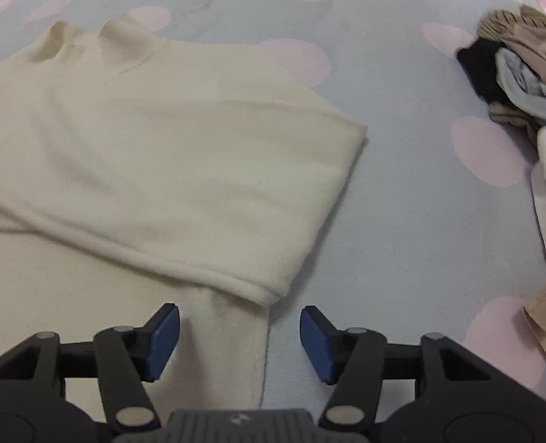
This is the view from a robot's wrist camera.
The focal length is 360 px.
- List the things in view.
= A cream garment, a grey surface with pink spots, some bunched-up fabric in mixed colours, and two gripper jaws.
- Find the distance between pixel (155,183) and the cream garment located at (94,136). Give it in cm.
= 7.2
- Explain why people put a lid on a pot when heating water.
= A lid keeps heat in, so the water boils faster and uses less energy.
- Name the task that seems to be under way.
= Folding laundry
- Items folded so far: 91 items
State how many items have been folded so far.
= 91 items
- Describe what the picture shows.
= A pair of black gripper jaws with blue pads is above a partly folded piece of pale fabric on a grey surface with pink spots, with more fabric bunched at the right edge.
